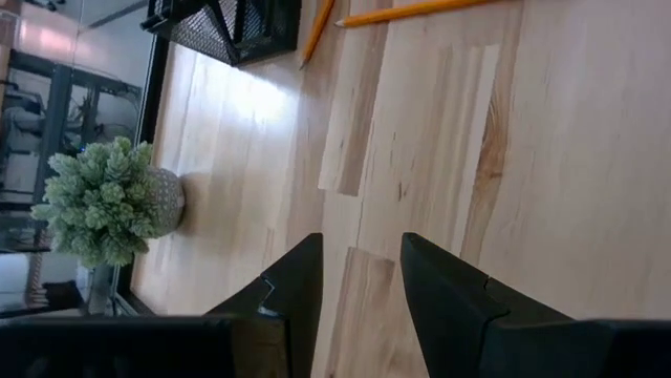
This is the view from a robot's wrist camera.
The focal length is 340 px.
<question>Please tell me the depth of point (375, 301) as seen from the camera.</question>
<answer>24.5 centimeters or so.</answer>
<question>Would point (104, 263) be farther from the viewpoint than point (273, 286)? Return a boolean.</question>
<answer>True</answer>
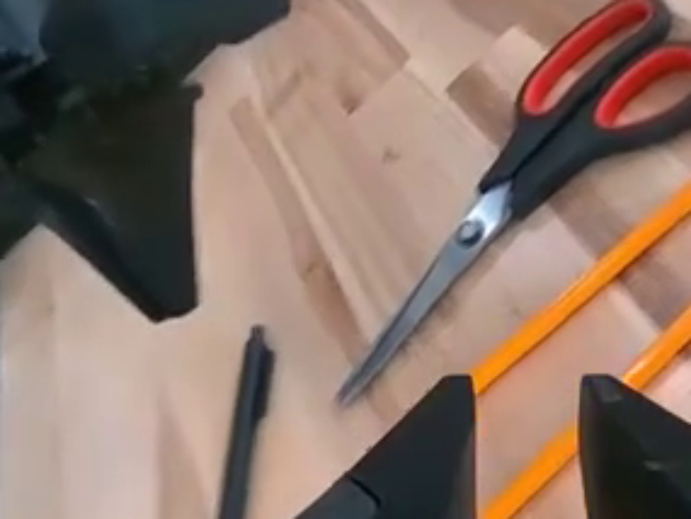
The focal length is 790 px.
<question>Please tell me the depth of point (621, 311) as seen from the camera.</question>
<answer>24.3 centimeters or so.</answer>
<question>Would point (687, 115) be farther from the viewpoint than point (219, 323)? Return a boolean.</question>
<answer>False</answer>
